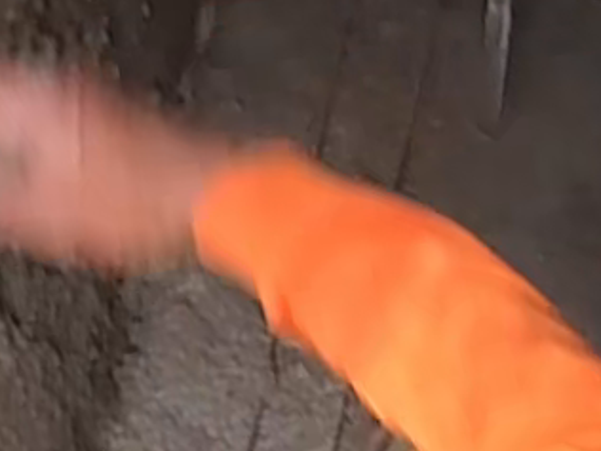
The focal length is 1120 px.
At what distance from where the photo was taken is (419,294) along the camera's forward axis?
45.2 cm

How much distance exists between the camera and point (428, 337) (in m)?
0.445

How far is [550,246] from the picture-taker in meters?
1.546

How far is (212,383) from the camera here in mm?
1367

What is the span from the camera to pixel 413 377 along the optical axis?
44.9 centimetres

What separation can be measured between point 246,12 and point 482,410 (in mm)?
1187

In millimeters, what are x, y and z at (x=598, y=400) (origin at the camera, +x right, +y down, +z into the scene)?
(114, 67, 413)

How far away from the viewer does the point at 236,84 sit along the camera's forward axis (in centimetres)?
145.2

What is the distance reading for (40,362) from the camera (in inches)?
43.61

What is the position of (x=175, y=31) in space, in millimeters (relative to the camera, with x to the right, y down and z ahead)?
(-140, -221, 1354)

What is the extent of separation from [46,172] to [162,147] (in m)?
0.051

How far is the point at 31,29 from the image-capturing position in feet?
3.302

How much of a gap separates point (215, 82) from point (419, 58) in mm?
277

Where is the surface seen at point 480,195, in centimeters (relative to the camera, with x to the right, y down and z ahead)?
(25.0, -4.2, 154.1)

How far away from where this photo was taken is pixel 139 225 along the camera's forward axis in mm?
505
